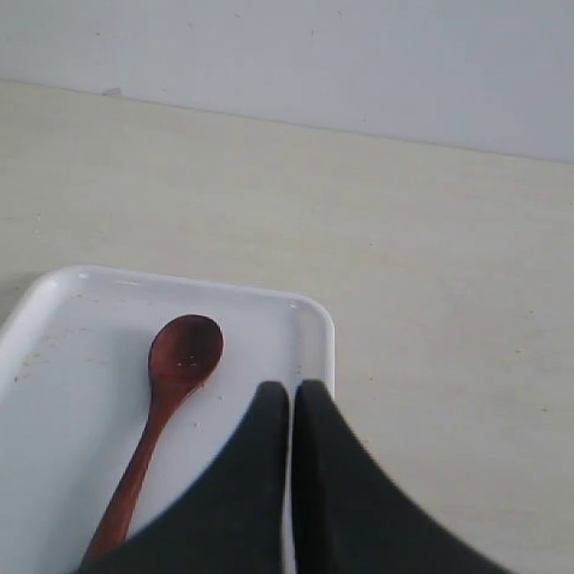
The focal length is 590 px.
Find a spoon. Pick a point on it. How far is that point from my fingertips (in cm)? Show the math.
Where the fingertips would meet: pixel (297, 421), depth ~ 12.0 cm
Spoon: pixel (185, 351), depth ~ 35.3 cm
Ahead = object depth - fingertip depth = 35.3 - 12.0 = 23.3 cm
Right of the fingertips ~ -6.7 cm
Down from the fingertips ~ 2.1 cm
Distance = sqrt(ahead**2 + right**2 + down**2) = sqrt(23.3**2 + (-6.7)**2 + 2.1**2) = 24.3 cm
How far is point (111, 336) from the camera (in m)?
0.372
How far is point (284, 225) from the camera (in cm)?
50.6
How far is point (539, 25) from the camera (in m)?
0.604
